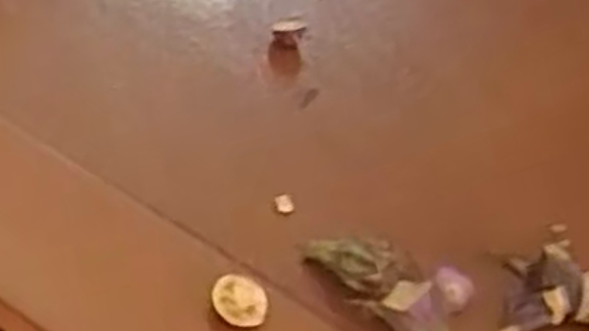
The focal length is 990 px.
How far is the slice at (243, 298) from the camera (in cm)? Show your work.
Edge pixels: (210, 301), (268, 301)
Physical size ≈ 2.2 cm
Size in pixels = 268 - 210 = 58 px
Depth = focal length · physical size / size in pixels = 990 · 2.2 / 58 = 37.6 cm
